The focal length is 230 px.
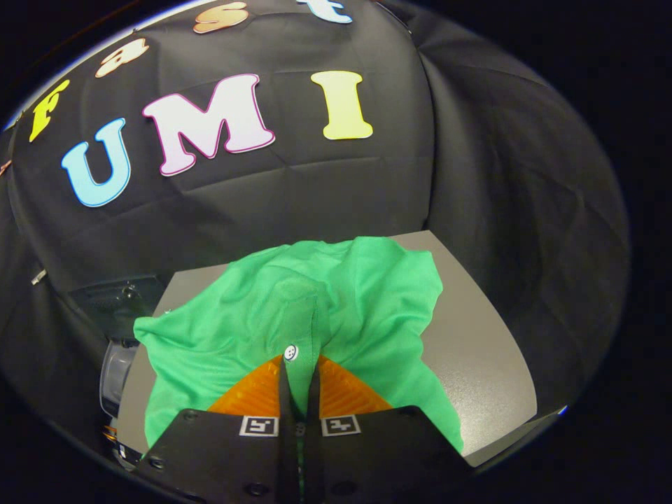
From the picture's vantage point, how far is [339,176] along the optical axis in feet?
2.332

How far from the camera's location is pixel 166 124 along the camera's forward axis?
0.428 metres

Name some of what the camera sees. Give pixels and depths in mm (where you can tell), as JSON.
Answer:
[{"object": "grey worktop", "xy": [478, 351], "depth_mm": 150}, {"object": "crumpled green cloth shirt", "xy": [296, 315]}]

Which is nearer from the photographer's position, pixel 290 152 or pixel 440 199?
pixel 290 152

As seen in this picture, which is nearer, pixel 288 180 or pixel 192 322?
pixel 192 322

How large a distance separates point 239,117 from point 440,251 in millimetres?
645

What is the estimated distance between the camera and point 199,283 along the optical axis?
10.56 inches

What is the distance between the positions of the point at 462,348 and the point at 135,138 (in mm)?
892

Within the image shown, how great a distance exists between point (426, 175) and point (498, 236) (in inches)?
13.80

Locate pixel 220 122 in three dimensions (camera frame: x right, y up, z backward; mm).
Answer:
(-312, 437, -498)

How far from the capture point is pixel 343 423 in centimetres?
6.0

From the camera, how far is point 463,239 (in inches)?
29.01

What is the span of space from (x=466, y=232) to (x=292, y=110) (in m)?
0.715

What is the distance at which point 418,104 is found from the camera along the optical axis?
0.582 meters

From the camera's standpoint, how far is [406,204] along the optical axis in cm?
81.9

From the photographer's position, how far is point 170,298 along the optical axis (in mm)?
245

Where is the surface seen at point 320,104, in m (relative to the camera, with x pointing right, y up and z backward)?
(-0.026, 0.516, -0.561)

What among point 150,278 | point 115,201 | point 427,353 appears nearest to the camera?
point 427,353
